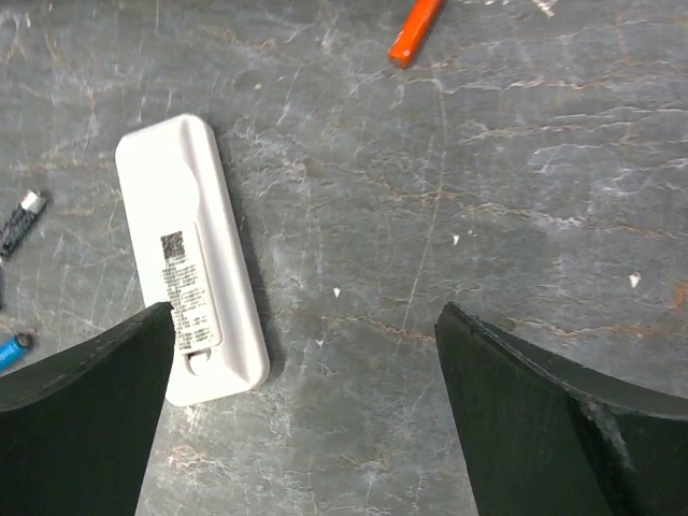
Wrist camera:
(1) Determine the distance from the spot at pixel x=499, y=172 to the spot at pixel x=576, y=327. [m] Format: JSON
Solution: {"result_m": 0.073}
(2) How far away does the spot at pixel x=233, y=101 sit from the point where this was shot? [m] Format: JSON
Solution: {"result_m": 0.229}
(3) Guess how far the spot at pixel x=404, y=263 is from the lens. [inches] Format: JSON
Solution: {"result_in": 8.3}
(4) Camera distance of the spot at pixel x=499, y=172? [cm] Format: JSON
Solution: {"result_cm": 21.0}
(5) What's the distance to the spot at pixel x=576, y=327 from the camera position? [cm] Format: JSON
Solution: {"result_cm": 19.9}
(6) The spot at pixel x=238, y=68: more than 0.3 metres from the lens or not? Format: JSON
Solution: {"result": false}
